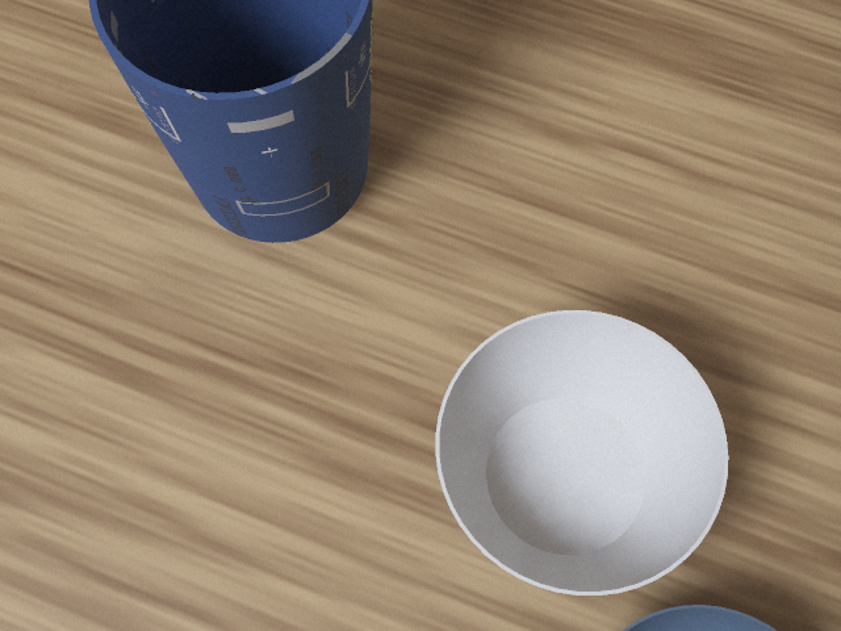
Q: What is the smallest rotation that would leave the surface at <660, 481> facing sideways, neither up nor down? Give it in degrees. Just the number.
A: 28
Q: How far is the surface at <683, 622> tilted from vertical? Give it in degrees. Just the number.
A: 23
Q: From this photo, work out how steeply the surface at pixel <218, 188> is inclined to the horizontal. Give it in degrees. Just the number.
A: 86
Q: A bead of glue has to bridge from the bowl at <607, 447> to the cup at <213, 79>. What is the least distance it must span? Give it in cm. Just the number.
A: 9.4
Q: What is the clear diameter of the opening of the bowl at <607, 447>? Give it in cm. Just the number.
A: 10.3
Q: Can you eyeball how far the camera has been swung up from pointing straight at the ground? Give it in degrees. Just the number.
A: 21
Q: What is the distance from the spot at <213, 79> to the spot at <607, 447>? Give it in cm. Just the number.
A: 23.6
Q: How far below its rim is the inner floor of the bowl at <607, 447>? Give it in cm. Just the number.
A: 4.7
